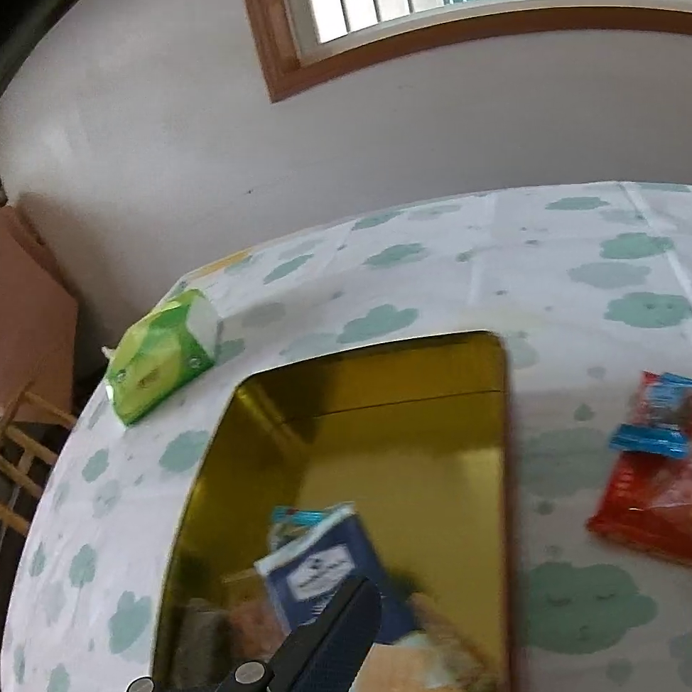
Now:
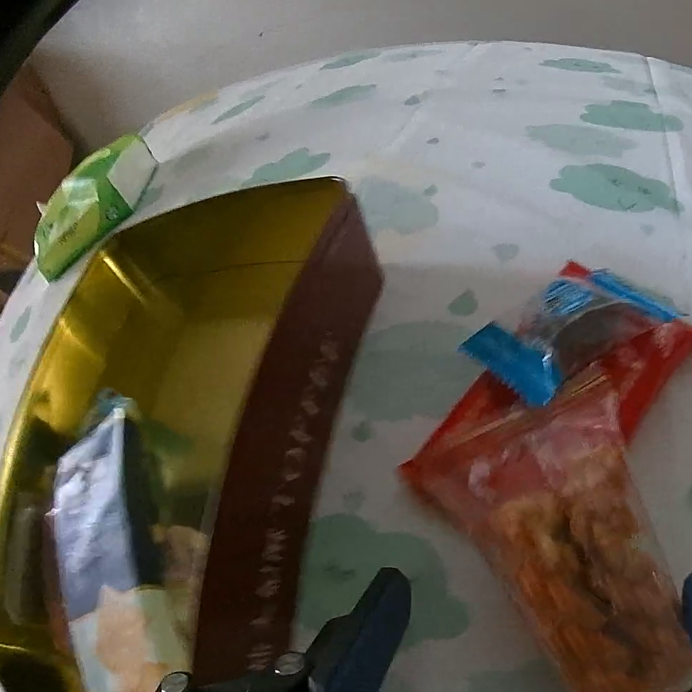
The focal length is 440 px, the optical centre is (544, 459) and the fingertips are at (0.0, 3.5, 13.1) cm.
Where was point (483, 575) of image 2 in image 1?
[660, 573]
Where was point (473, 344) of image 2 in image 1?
[613, 434]
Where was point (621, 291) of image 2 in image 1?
[689, 383]
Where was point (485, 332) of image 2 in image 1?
[618, 426]
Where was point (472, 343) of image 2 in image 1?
[612, 434]
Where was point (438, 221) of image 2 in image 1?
[539, 357]
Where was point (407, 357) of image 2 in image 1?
[560, 453]
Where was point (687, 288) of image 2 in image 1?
out of view
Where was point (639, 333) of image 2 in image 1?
out of view
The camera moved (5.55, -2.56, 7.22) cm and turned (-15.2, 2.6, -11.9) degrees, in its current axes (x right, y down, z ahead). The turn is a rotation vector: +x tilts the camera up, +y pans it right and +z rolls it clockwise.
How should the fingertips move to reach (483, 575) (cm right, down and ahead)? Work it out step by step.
Same point in image 1: (660, 573)
Lens distortion: small
Corrected for the turn = (660, 573) rotated by (15.2, -2.6, 11.9) degrees = (622, 472)
Parallax in x = 622 - 483 = 139 px
Pixels from centre = 622 - 544 = 78 px
Depth = (focal length · move right - pixels from centre · move ahead) / parallax = (440 · 5.55 - 78 · 7.22) / 139 = (2442 - 563.16) / 139 = 1878.84 / 139 = 13.5 cm
Right of the camera = (x - centre x) · depth / focal length = (483 - 544) · 13.5 / 440 = -1.9 cm
Down from the camera = (y - centre y) · depth / focal length = (575 - 459) · 13.5 / 440 = 3.6 cm
From the fingertips = (right, down, depth) - fingertips = (-1.9, 3.6, 13.5) - (0.0, 3.5, 13.1) = (-1.9, 0.1, 0.4) cm
Between the fingers? yes
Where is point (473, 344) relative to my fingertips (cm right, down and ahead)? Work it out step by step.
Same point in image 1: (613, 434)
Lens distortion: small
Corrected for the turn = (613, 434) rotated by (15.2, -2.6, 11.9) degrees = (612, 327)
Parallax in x = 612 - 473 = 139 px
Pixels from centre = 612 - 544 = 68 px
Depth = (focal length · move right - pixels from centre · move ahead) / parallax = (440 · 5.55 - 68 · 7.22) / 139 = (2442 - 490.96) / 139 = 1951.04 / 139 = 14.0 cm
Right of the camera = (x - centre x) · depth / focal length = (473 - 544) · 14.0 / 440 = -2.3 cm
Down from the camera = (y - centre y) · depth / focal length = (344 - 459) · 14.0 / 440 = -3.7 cm
From the fingertips = (right, down, depth) - fingertips = (-2.3, -3.7, 14.0) - (0.0, 3.5, 13.1) = (-2.3, -7.2, 0.9) cm
Between the fingers? no
